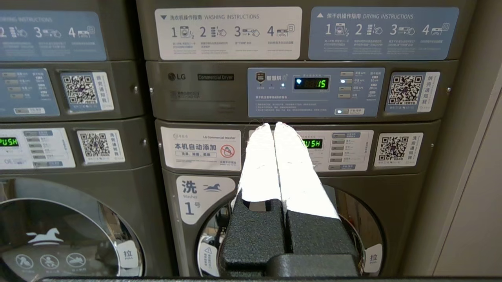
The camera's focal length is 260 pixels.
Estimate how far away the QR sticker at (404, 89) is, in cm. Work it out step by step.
Real size: about 6.5 cm
Edges: (390, 89), (420, 90)
Apparent size = sqrt((420 - 390)^2 + (90 - 89)^2) = 30 px
Depth = focal length * real size / apparent size = 260 * 6.5 / 30 = 56.3 cm
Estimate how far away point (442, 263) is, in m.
0.749
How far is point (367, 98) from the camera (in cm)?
53.8
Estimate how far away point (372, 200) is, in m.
0.655
